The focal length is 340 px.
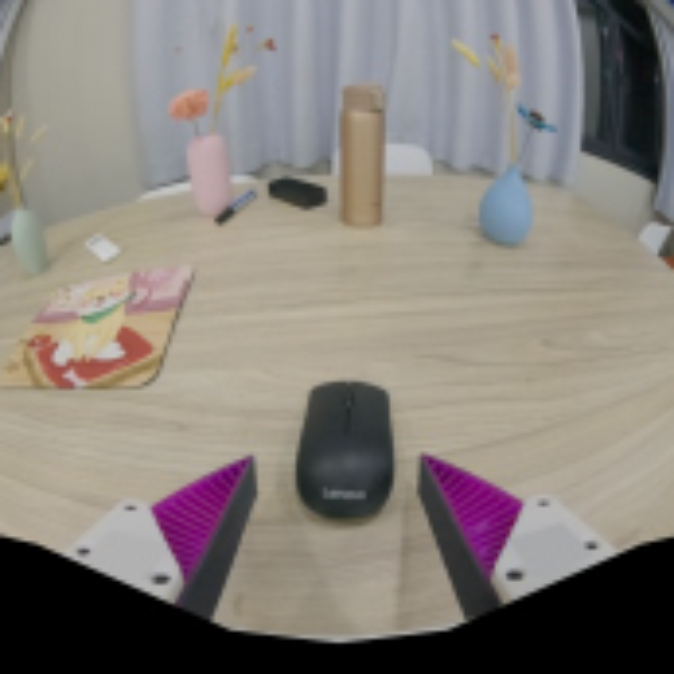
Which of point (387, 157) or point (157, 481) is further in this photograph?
point (387, 157)

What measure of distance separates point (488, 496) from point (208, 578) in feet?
0.332

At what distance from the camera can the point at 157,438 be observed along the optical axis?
0.736ft

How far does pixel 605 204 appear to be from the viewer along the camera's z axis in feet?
4.034

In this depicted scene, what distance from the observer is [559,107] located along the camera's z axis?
0.913m

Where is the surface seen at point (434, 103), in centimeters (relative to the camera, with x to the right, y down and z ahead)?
(33.8, -81.3, 94.4)

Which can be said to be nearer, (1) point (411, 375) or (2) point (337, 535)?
(2) point (337, 535)

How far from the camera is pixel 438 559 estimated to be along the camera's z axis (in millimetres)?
163

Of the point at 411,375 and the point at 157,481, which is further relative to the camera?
the point at 411,375

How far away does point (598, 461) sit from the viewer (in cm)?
19.8

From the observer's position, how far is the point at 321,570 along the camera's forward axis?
0.527ft

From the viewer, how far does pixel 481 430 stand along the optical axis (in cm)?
23.3

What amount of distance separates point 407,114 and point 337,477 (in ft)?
3.806

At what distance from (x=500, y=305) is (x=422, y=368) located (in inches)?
5.64

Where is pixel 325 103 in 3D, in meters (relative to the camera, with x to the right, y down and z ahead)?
(-0.039, -0.752, 0.910)

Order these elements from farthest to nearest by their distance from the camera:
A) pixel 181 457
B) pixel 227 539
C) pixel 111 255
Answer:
pixel 111 255 > pixel 181 457 > pixel 227 539

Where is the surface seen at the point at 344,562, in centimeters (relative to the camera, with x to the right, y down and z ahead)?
(0.4, 13.0, 16.5)

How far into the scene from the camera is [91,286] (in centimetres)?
39.0

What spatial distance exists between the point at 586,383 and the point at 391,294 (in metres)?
0.227

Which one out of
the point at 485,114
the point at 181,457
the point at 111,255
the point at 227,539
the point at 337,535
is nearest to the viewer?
the point at 227,539

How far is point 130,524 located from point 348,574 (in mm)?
130

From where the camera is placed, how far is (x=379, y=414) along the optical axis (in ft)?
0.700

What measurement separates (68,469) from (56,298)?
1.038 feet
